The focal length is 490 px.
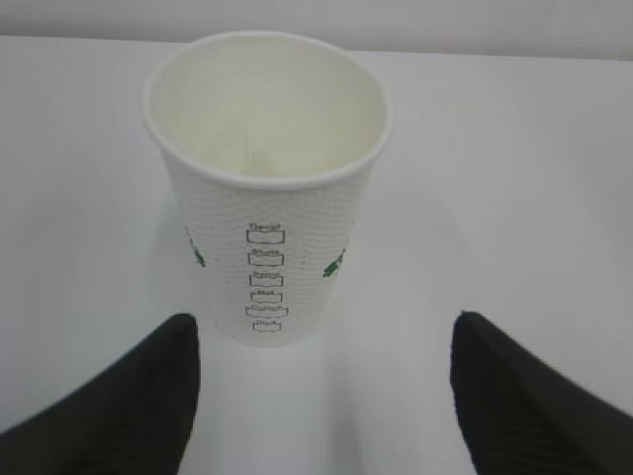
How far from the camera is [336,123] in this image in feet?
0.658

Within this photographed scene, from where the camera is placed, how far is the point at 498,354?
0.095m

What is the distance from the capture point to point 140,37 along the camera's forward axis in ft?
1.470

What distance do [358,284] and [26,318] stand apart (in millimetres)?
162

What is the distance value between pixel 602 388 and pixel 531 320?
1.66 inches

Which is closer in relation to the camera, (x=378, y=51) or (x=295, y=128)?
(x=295, y=128)

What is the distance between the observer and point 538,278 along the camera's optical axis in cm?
27.1

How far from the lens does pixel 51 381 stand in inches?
8.32

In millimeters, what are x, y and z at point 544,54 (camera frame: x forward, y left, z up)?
(497, -230, 168)

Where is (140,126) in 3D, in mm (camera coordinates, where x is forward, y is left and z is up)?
(342, 123, 67)

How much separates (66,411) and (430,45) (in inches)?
18.48

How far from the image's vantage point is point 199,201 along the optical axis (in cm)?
14.9

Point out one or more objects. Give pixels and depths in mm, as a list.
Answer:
- cup (268, 189): 134 mm

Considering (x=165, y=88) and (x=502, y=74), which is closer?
(x=165, y=88)

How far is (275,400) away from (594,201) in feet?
0.798

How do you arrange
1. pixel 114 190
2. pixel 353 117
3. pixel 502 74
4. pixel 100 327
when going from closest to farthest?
pixel 353 117 < pixel 100 327 < pixel 114 190 < pixel 502 74

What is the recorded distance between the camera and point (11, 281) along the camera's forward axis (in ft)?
0.805

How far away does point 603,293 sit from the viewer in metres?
0.266
